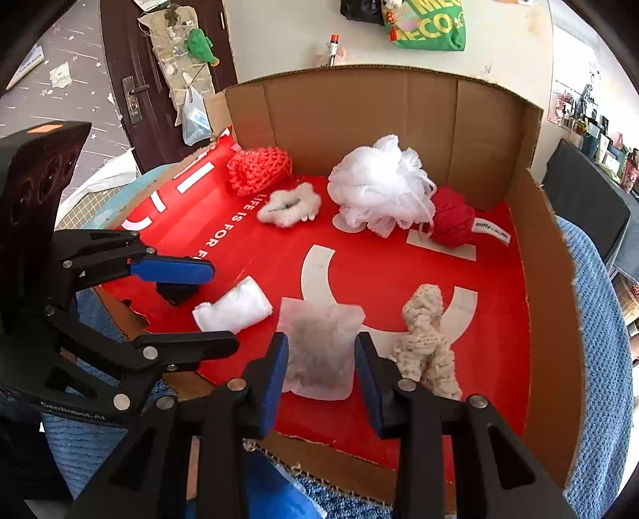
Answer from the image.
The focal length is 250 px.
Give a pixel on a fluffy white scrunchie, and its distance along the optical axis in millimeters.
(290, 204), 235 mm
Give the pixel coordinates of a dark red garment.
I don't see any dark red garment in this image.
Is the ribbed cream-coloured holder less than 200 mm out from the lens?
I can't tell, because I don't see any ribbed cream-coloured holder.
Are the camera and point (149, 110) less than 1600 mm apart?
Yes.
What distance separates the cloth at pixel (236, 306) from the camera, in millimeters?
About 149 mm.
At which pixel can you see a red yarn ball, and how far away, in millimeters?
(453, 220), 172 mm
How much distance separates the camera from point (407, 176), in millimeters?
About 175 mm.
